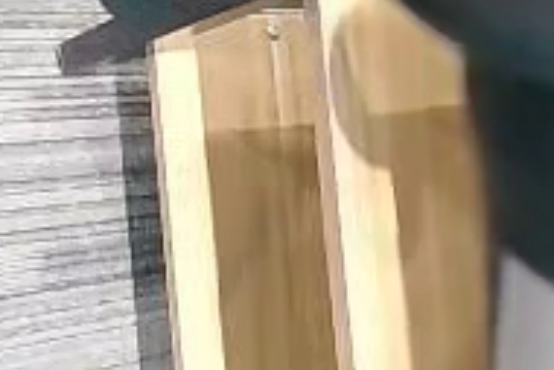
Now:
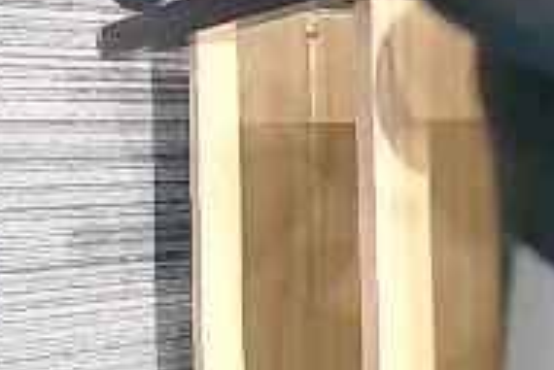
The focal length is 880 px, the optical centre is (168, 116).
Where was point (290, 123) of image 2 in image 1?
[256, 129]
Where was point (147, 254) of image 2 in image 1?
[123, 272]
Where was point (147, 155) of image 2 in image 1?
[116, 171]
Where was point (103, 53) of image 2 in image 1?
[63, 70]
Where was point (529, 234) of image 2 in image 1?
on the gripper
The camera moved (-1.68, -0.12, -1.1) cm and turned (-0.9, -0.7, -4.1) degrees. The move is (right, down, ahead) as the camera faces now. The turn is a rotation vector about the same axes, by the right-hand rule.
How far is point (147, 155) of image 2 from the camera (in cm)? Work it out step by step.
In image 1: (116, 171)
Lens distortion: small
With the camera's turn undone = (116, 171) rotated by (0.9, 0.7, 4.1) degrees = (124, 154)
Disparity in x = 124 - 147 = -23 px
Pixels from centre = 124 - 168 = -44 px
Depth = (focal length × move right - pixels from centre × move ahead) / disparity = (880 × (-1.68) - (-44) × (-1.1)) / (-23) = (-1478.4 - 48.4) / (-23) = -1526.8 / (-23) = 66.4 cm
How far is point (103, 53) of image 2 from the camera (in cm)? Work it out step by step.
In image 1: (63, 70)
Lens distortion: small
With the camera's turn undone = (63, 70) rotated by (0.9, 0.7, 4.1) degrees = (78, 49)
Disparity in x = 78 - 103 = -25 px
Pixels from centre = 78 - 168 = -90 px
Depth = (focal length × move right - pixels from centre × move ahead) / disparity = (880 × (-1.68) - (-90) × (-1.1)) / (-25) = (-1478.4 - 99) / (-25) = -1577.4 / (-25) = 63.1 cm
